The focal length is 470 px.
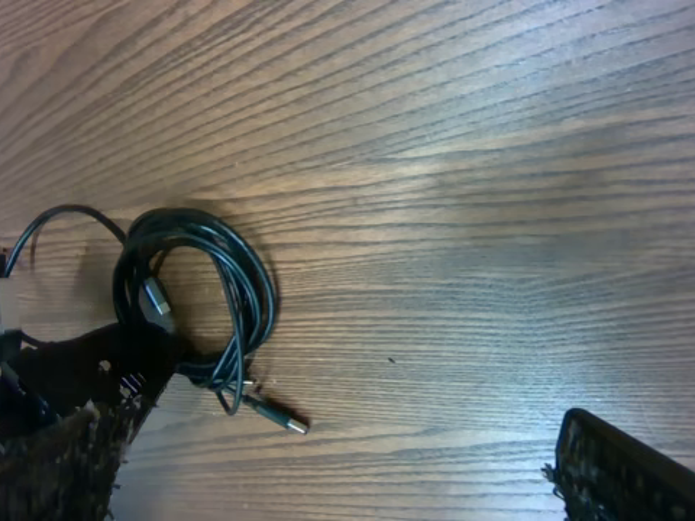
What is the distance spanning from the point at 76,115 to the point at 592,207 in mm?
328

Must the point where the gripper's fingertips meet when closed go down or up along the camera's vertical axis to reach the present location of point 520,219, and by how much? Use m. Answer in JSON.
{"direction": "up", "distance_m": 0.055}

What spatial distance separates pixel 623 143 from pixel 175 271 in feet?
0.908

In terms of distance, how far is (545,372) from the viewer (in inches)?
9.75

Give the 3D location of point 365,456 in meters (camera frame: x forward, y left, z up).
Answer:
(0.310, -0.012, -0.130)

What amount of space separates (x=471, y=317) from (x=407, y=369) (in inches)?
2.06

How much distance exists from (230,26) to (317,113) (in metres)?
0.070

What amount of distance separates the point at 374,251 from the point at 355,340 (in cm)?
6.0

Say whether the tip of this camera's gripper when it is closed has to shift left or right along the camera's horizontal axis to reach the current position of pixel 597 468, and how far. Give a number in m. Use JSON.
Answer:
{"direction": "right", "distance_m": 0.043}

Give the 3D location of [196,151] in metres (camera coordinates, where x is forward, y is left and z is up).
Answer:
(0.292, 0.094, 0.068)

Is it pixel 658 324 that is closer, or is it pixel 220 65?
pixel 658 324

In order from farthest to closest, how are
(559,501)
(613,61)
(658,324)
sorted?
(559,501), (658,324), (613,61)

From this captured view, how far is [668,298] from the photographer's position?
0.216 metres

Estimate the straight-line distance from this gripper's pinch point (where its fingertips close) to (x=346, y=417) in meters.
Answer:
0.222

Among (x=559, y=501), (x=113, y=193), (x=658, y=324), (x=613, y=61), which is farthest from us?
(x=113, y=193)

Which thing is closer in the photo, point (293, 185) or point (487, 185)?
point (487, 185)

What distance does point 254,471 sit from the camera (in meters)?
0.355

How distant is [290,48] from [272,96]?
0.089ft

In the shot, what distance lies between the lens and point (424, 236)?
25.2 centimetres

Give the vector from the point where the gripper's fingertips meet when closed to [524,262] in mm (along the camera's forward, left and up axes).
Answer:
(141, -89, 33)

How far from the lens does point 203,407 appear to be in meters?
0.356

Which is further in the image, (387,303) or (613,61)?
(387,303)

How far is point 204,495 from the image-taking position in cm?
38.7

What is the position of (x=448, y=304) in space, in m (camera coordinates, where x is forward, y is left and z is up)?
(0.258, -0.055, -0.024)

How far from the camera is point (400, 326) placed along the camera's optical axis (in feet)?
0.894

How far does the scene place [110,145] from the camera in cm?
31.7

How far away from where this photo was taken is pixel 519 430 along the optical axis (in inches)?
10.36
